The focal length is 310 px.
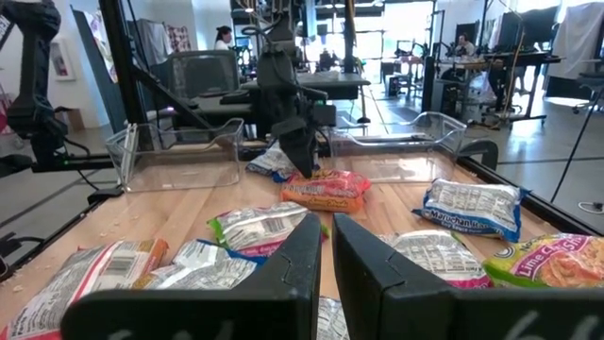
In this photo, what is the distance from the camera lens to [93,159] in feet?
2.530

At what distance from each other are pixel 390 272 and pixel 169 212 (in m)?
0.521

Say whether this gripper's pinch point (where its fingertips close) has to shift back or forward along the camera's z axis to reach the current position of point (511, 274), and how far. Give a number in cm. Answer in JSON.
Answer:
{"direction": "forward", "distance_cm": 19.9}

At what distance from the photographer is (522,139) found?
369.2 cm

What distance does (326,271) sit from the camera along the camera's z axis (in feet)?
1.197

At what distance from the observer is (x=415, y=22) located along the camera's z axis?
4.915 metres

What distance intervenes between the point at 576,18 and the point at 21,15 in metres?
6.282

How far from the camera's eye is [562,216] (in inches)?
16.64

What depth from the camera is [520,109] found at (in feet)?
14.328

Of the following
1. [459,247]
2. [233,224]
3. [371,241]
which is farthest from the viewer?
[233,224]

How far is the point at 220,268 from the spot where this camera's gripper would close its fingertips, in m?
0.247

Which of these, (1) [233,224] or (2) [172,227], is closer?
(1) [233,224]

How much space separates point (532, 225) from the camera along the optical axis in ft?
1.433

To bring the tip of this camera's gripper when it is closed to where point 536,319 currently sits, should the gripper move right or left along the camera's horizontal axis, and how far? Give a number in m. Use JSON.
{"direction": "right", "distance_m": 0.017}

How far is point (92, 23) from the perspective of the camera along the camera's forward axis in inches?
142.10

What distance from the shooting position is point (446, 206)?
439 mm

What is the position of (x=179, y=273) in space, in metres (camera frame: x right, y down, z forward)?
(-0.118, 0.100, 0.301)

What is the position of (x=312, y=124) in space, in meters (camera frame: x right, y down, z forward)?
(0.025, -0.086, 0.553)

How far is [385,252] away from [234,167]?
554mm

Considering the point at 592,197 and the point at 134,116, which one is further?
the point at 592,197

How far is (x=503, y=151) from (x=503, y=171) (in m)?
0.627

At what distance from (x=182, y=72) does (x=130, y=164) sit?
1.656 meters

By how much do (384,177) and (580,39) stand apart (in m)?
5.798

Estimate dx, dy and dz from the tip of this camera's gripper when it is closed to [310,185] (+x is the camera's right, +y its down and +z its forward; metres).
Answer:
(0.008, 0.004, 0.407)

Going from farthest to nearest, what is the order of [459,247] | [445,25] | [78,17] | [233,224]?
1. [445,25]
2. [78,17]
3. [233,224]
4. [459,247]

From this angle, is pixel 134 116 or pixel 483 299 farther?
pixel 134 116

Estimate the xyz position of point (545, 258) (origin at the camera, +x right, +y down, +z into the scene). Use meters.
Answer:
(0.242, 0.085, 0.298)
